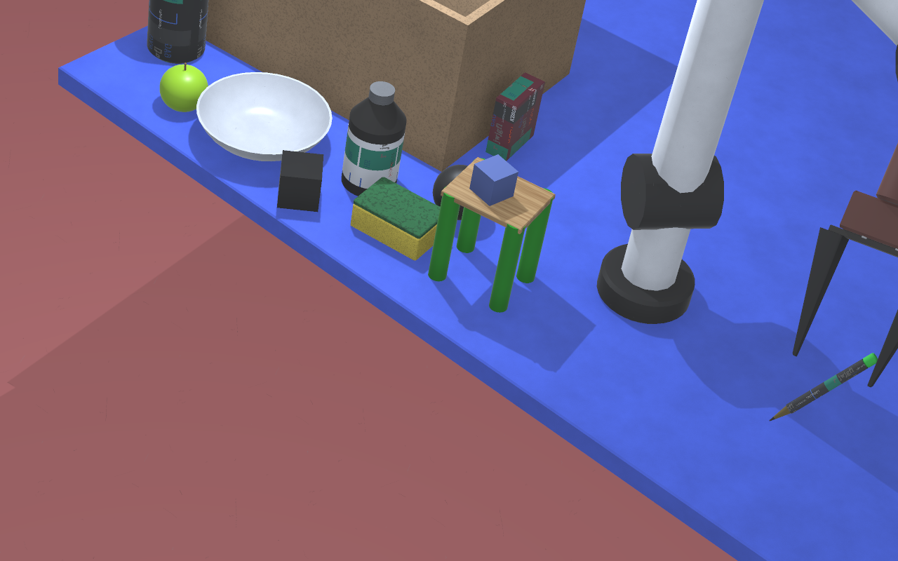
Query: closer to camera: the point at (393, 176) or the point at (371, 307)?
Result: The point at (393, 176)
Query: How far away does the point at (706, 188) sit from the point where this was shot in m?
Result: 2.12 m
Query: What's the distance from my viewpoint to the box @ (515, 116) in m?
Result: 2.36 m
